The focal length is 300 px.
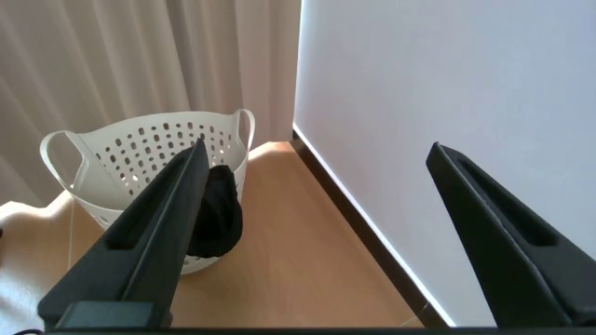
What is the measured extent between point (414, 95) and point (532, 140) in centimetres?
24.7

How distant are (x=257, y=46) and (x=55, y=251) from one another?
87.9 centimetres

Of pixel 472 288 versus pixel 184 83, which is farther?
pixel 184 83

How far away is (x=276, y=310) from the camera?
2.593 ft

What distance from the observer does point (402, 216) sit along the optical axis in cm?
80.9

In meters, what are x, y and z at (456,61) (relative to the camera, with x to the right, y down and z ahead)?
(0.294, -0.197, 0.552)

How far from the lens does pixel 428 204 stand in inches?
28.15

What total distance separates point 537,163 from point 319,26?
2.234ft

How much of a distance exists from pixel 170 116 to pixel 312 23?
1.706ft

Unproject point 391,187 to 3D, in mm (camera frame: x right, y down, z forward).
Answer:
(256, 52, 819)

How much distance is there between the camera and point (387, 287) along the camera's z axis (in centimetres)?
85.3

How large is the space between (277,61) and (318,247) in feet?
2.097

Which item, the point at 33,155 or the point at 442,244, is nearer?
the point at 442,244

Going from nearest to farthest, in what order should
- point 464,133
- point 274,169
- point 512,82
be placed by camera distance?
point 512,82 → point 464,133 → point 274,169

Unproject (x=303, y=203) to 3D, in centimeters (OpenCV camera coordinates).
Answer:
(2.0, 12.4, 107.4)

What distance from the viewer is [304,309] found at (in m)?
0.795

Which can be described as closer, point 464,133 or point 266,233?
point 464,133

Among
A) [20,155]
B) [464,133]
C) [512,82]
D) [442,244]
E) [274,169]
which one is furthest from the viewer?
[274,169]

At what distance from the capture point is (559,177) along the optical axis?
459 mm

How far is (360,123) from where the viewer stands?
2.827ft

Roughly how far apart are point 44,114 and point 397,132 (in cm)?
93.5

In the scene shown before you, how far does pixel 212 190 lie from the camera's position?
25.06 inches

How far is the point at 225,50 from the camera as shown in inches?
36.70
